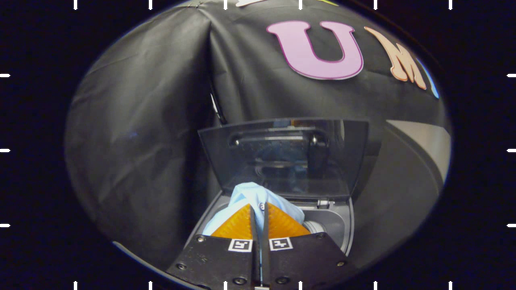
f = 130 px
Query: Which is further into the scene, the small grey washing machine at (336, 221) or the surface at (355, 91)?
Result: the surface at (355, 91)
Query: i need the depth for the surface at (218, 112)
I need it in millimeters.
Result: 448 mm
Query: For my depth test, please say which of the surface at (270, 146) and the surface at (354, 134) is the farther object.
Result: the surface at (270, 146)
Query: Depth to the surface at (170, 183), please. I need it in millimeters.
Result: 294 mm
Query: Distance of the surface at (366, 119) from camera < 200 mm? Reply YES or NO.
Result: NO
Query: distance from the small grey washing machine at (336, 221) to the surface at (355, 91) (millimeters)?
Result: 422 mm
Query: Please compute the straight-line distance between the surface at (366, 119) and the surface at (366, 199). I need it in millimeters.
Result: 334 mm
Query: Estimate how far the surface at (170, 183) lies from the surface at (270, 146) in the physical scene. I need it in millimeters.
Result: 296 mm
